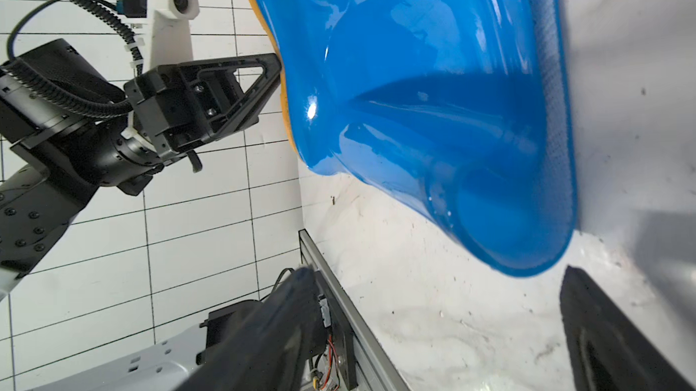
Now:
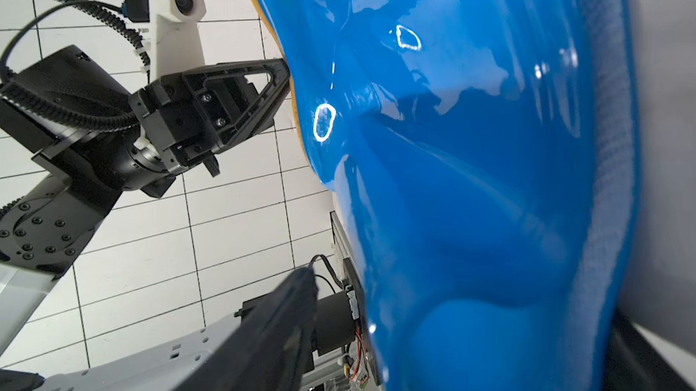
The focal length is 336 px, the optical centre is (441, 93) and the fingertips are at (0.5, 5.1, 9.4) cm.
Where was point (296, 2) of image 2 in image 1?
[293, 2]
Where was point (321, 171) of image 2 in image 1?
[308, 156]
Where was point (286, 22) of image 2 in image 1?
[283, 20]
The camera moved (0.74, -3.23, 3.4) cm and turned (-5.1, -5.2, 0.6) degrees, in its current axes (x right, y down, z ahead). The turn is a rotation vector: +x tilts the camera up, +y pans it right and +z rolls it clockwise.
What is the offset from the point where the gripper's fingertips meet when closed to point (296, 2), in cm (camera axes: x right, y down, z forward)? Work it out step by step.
In image 1: (293, 2)
Lens distortion: small
Corrected for the turn = (293, 2) rotated by (5.1, 5.2, -0.6) degrees = (324, -26)
Parallax in x = 324 − 296 = 28 px
Pixels from centre = 324 − 441 = -117 px
Depth = (focal length × move right − pixels from centre × move ahead) / parallax = (336 × 0.74 − (-117) × 3.4) / 28 = (248.64 − (-397.8)) / 28 = 646.44 / 28 = 23.1 cm
Right of the camera ≈ -10.0 cm
Down from the camera ≈ -5.8 cm
From the fingertips = (right, down, depth) − fingertips = (-10.0, -5.8, 23.1) − (0.5, 5.1, 9.4) = (-10.5, -10.9, 13.7) cm
Between the fingers? no
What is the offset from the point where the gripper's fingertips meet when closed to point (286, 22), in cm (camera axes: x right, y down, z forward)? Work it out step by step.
In image 1: (283, 20)
Lens distortion: small
Corrected for the turn = (283, 20) rotated by (5.1, 5.2, -0.6) degrees = (315, -7)
Parallax in x = 315 − 286 = 29 px
Pixels from centre = 315 − 441 = -126 px
Depth = (focal length × move right − pixels from centre × move ahead) / parallax = (336 × 0.74 − (-126) × 3.4) / 29 = (248.64 − (-428.4)) / 29 = 677.04 / 29 = 23.3 cm
Right of the camera ≈ -10.7 cm
Down from the camera ≈ -4.6 cm
From the fingertips = (right, down, depth) − fingertips = (-10.7, -4.6, 23.3) − (0.5, 5.1, 9.4) = (-11.2, -9.7, 13.9) cm
Between the fingers? no
